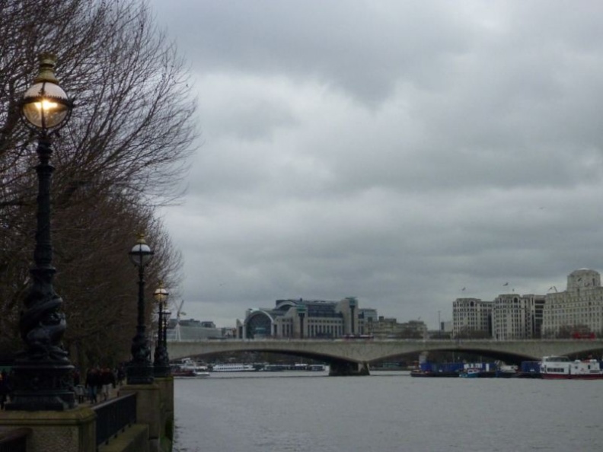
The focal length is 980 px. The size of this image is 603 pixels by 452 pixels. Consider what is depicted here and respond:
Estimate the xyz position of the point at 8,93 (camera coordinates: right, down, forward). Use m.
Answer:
(-5.24, -2.36, 17.47)

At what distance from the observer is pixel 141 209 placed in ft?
116

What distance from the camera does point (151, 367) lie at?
29.7 metres

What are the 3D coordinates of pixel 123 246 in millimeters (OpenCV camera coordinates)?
(-6108, 693, 33531)

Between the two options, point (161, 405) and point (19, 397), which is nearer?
point (19, 397)

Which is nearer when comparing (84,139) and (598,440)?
(84,139)

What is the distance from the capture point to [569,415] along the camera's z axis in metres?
64.6

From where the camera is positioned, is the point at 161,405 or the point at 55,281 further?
the point at 161,405

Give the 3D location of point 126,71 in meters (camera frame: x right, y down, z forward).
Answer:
(-3.66, -3.24, 20.42)

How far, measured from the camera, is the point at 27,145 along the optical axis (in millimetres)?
18344

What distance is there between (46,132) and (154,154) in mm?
9896

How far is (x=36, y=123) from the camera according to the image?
11.3 metres

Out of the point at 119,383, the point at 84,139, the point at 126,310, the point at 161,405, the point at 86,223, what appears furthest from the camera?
the point at 119,383

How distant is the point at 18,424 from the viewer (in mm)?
11273

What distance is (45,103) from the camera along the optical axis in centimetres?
1123

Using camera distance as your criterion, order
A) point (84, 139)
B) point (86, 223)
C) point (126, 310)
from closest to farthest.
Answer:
point (84, 139), point (86, 223), point (126, 310)

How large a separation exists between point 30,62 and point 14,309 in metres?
14.0

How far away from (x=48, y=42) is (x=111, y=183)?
327cm

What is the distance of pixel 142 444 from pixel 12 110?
9.50 meters

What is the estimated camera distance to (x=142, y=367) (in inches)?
1109

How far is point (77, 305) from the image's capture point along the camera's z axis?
31.2 m

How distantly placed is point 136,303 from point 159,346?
2681 millimetres

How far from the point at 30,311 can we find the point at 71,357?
3548 cm
